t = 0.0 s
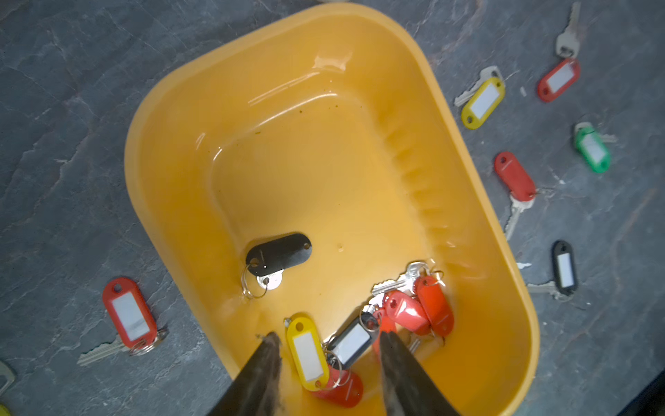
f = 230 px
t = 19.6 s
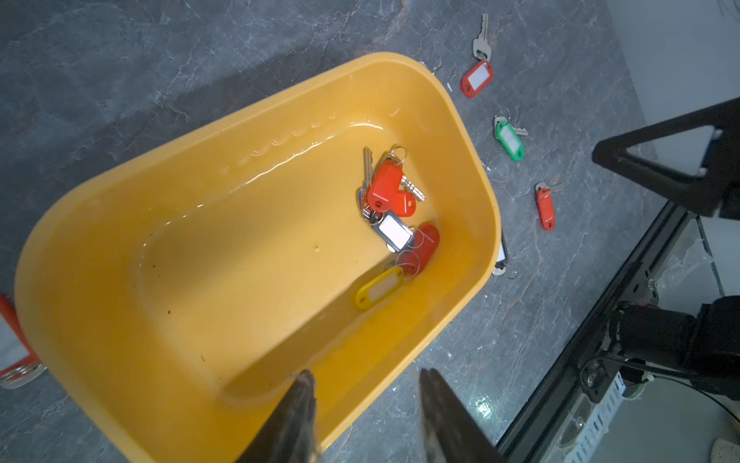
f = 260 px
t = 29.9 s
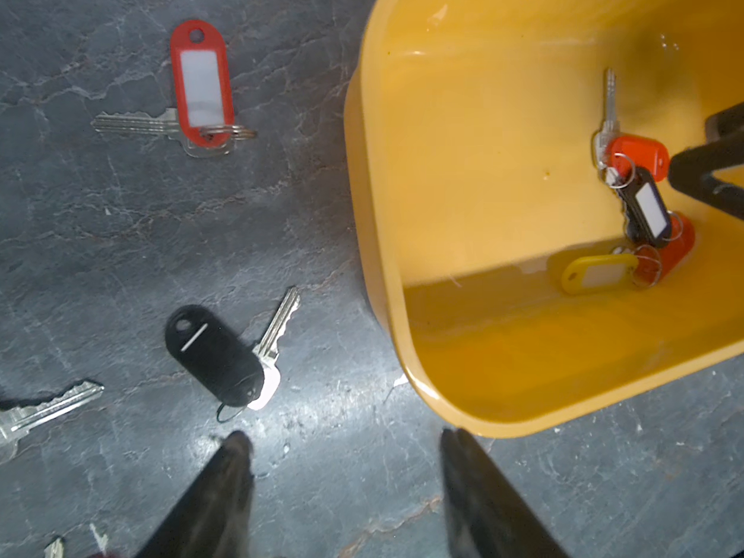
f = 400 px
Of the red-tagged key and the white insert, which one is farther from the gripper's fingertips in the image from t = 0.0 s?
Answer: The red-tagged key
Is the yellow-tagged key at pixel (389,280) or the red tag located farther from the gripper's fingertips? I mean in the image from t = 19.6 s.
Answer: The red tag
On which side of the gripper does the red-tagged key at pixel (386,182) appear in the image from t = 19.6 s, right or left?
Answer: Right
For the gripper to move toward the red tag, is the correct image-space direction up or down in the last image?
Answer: Up
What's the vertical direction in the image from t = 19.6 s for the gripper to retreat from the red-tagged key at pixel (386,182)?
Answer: Down
